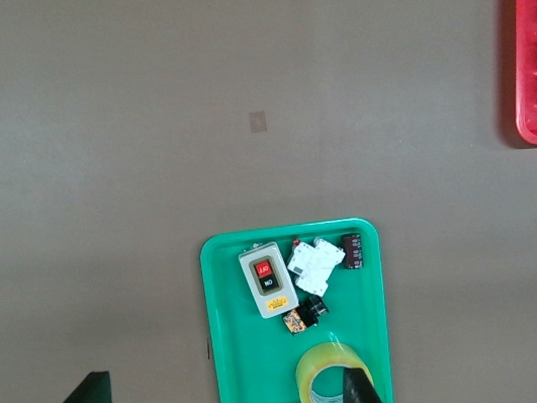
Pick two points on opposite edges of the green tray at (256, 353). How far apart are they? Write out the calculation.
Real size ≈ 26.5 cm
Edges: (211, 343), (385, 320)
Apparent size = √((385 − 211)² + (343 − 320)²) = 176 px
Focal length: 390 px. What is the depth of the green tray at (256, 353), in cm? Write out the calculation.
Depth = focal length × real size / apparent size = 390 × 26.5 / 176 = 58.7 cm
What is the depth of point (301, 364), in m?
0.61
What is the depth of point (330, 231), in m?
0.59
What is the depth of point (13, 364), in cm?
60.9
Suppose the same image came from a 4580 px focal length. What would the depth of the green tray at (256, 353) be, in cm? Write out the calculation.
Depth = focal length × real size / apparent size = 4580 × 26.5 / 176 = 689.6 cm
